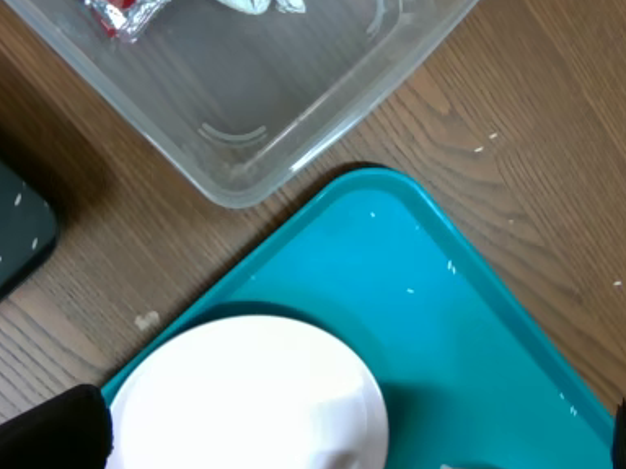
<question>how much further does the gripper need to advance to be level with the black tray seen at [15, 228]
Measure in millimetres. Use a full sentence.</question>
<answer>Projected onto the approach axis, the distance from the fingertips to the black tray seen at [15, 228] comes to 197 millimetres.</answer>
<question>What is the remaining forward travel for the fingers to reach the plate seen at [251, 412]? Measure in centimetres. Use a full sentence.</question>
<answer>To be level with the plate seen at [251, 412], the gripper must still advance 19.4 centimetres.</answer>
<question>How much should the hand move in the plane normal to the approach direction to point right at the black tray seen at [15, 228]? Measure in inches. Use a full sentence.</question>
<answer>The in-plane displacement from the gripper axis to the black tray seen at [15, 228] amounts to 7.8 inches left and 2.3 inches down.</answer>
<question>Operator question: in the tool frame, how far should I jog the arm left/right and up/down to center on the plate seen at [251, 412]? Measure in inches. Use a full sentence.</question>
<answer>The alignment correction needed for the plate seen at [251, 412] in the gripper's own frame is 3.0 inches left and 7.7 inches down.</answer>
